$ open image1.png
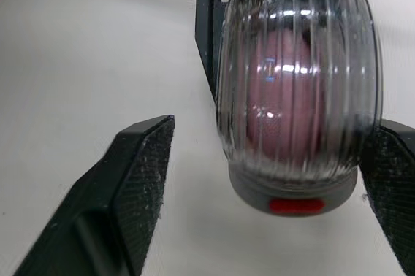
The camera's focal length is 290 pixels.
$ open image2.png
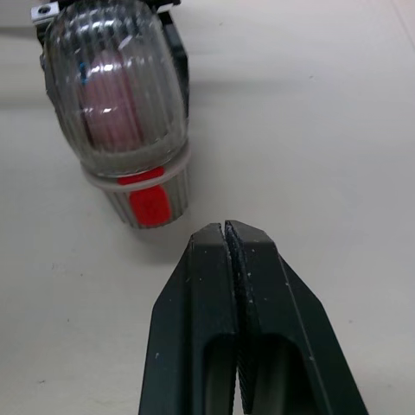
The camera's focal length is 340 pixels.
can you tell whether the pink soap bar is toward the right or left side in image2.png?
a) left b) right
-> a
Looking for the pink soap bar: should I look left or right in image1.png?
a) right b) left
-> a
